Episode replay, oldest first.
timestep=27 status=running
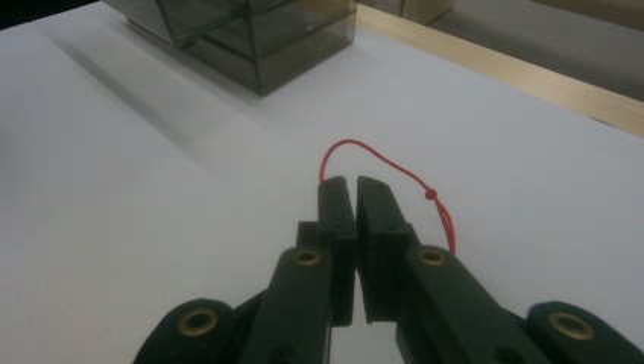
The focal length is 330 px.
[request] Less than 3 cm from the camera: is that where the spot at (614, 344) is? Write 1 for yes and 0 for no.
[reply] 0
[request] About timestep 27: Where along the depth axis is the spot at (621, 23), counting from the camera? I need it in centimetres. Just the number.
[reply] 107.9
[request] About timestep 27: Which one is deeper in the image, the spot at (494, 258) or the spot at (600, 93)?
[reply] spot at (600, 93)
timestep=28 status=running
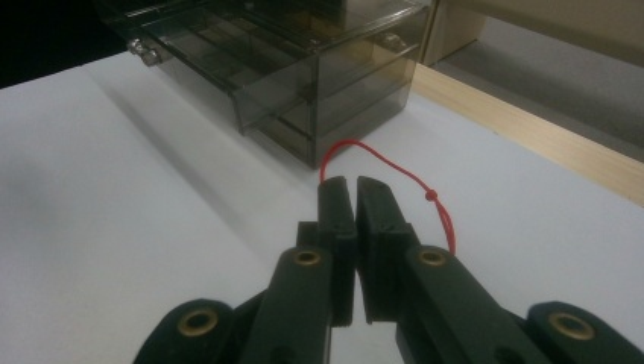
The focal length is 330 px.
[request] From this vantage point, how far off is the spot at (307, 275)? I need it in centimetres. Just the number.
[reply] 6.5
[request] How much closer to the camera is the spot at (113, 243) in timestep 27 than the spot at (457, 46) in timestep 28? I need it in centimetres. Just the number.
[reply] 164.4
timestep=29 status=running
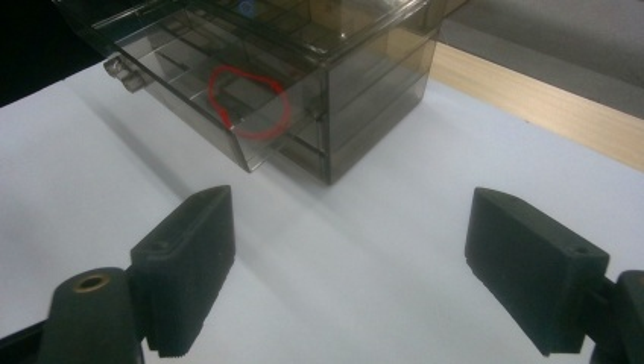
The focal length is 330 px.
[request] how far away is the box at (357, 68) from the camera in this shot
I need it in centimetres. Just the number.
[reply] 19.4
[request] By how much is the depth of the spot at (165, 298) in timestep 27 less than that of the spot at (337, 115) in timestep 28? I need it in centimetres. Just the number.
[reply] 8.1
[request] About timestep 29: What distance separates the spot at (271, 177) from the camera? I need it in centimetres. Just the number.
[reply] 26.7
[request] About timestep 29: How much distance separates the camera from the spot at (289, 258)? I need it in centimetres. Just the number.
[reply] 22.4
